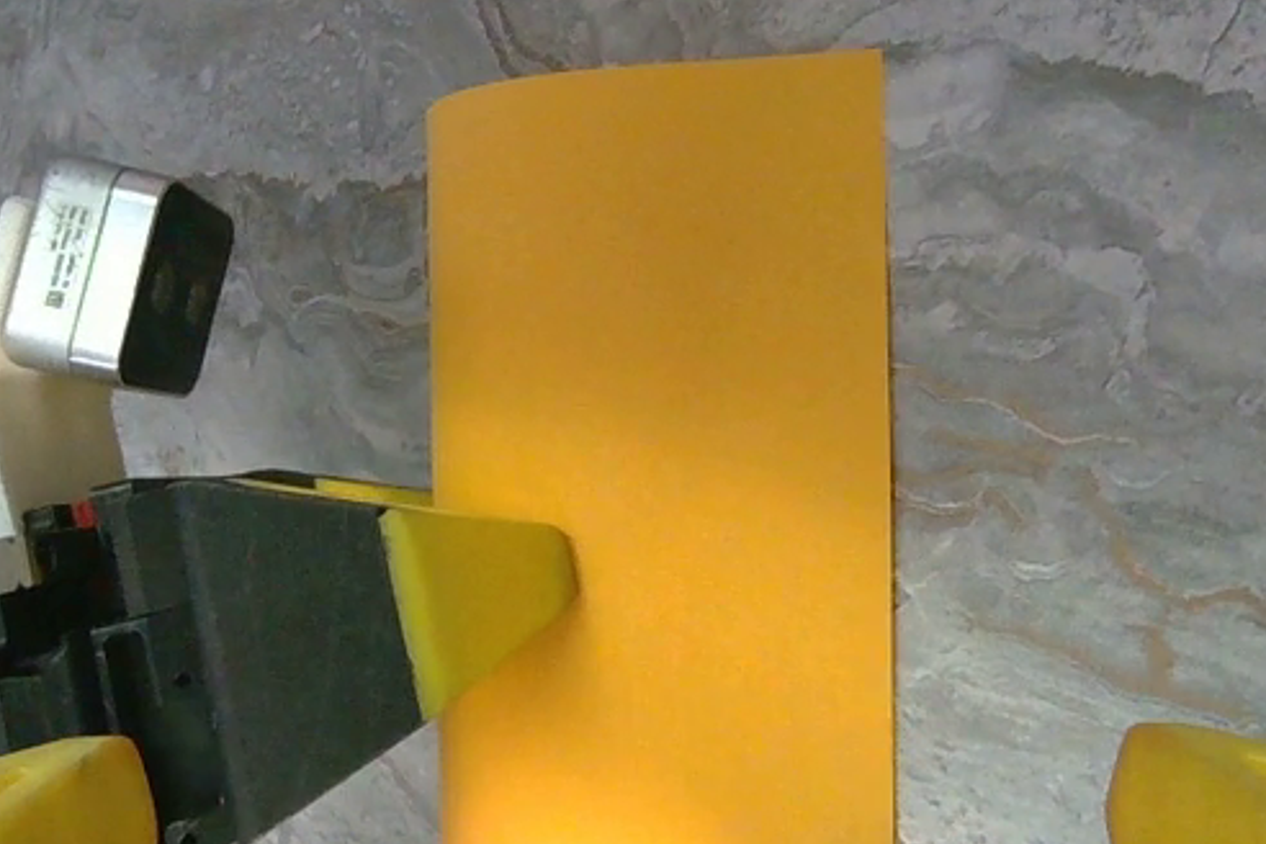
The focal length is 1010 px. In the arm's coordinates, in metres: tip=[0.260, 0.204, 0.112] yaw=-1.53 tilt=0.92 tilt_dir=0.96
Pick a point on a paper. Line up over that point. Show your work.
Paper: pixel (660, 238)
Where the gripper would land: (1062, 639)
Gap right in the picture ≈ -0.061 m
Gap up in the picture ≈ 0.072 m
Picture right, in the arm's axes = (cos(yaw), sin(yaw)) = (cos(-1.53), sin(-1.53)) = (0.041, -0.999)
Picture up, in the arm's axes = (-sin(yaw), cos(yaw)) = (0.999, 0.041)
Move = gap right × picture right + gap up × picture up = -0.061 × (0.041, -0.999) + 0.072 × (0.999, 0.041) = (0.069, 0.064) m
Goal = tip + move = (0.260, 0.204) + (0.069, 0.064) = (0.329, 0.268) m
Distance to move = √(0.069² + 0.064²) = 0.094 m
Lined up before the move (within 0.02 m)? 0.094 ≥ 0.02, so no
